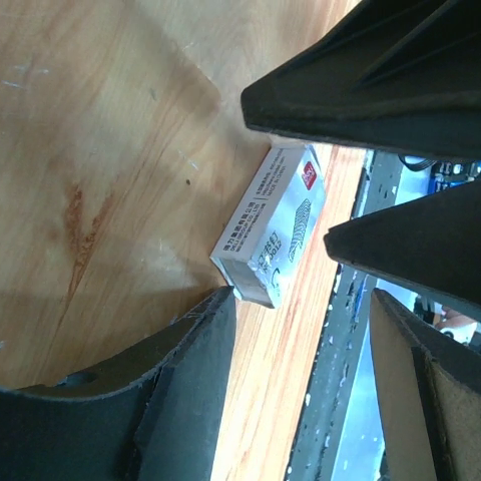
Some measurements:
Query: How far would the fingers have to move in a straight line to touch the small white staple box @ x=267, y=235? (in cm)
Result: 2.5 cm, roughly.
